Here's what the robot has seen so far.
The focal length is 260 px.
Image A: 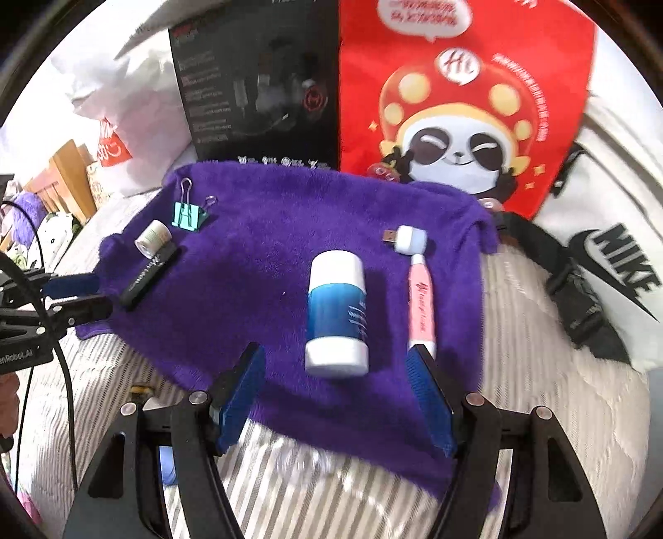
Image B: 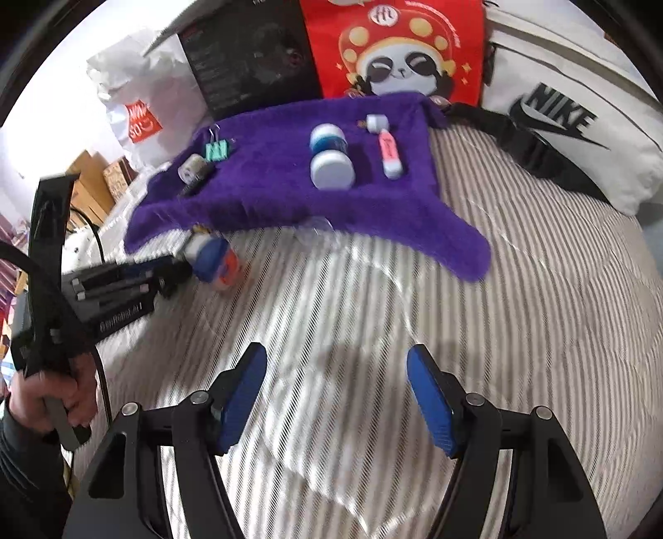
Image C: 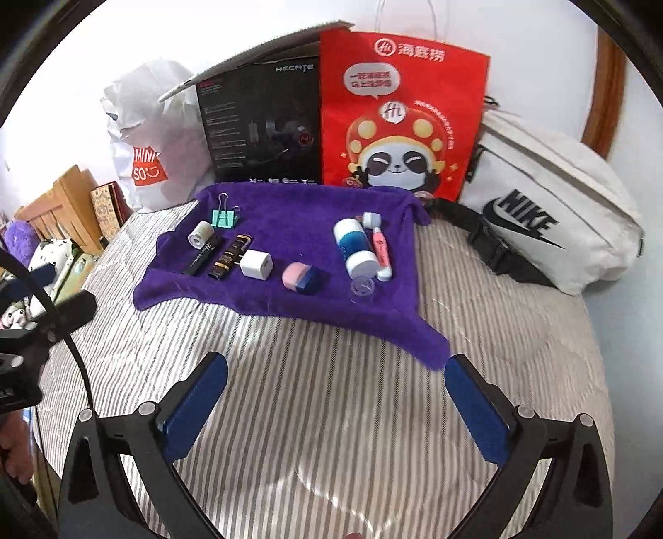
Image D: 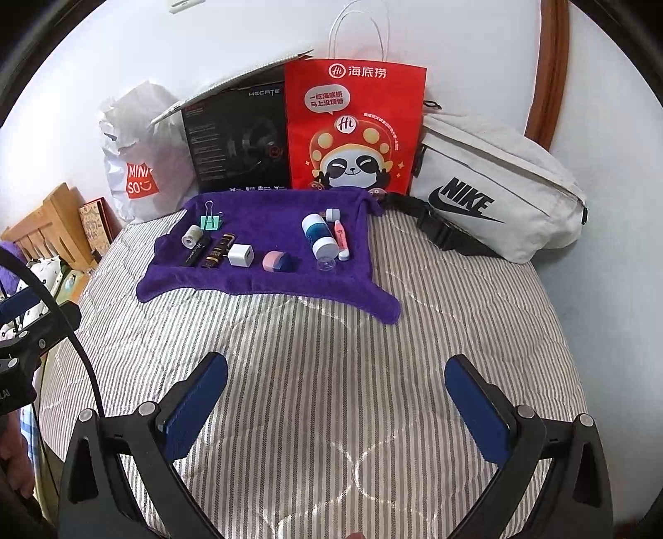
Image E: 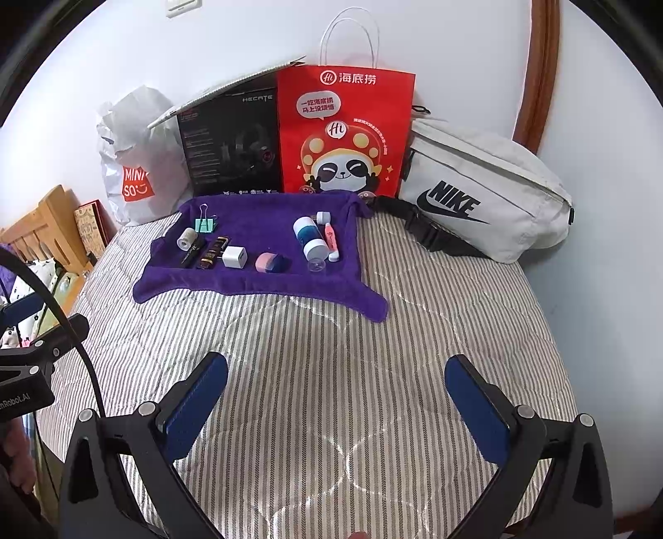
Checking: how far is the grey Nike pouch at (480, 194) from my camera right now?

Approximately 359 mm.

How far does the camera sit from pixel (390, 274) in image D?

Pixel (390, 274) in image D sits about 361 mm away.

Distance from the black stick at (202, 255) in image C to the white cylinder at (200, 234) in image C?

Somewhere around 34 mm.

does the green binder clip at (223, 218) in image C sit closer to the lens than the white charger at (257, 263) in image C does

No

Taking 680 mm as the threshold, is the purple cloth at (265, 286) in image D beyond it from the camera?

No

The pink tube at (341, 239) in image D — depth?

The pink tube at (341, 239) in image D sits about 384 mm away.

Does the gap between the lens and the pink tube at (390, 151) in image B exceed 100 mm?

Yes

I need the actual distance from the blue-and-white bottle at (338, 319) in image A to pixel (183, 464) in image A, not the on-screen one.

approx 106 mm

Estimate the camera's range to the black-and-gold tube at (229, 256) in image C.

It's about 310 mm away.

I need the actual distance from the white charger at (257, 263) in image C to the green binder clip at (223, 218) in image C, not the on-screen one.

Estimated: 135 mm.

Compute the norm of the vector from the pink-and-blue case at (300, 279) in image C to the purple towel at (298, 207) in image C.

Approximately 154 mm.

